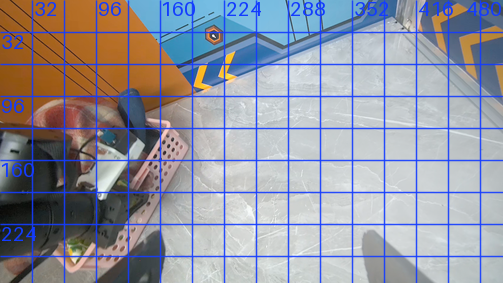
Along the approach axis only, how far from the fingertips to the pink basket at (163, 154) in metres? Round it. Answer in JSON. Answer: {"answer_m": 0.28}
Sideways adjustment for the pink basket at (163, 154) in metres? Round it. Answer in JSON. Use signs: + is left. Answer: {"left_m": 0.20}
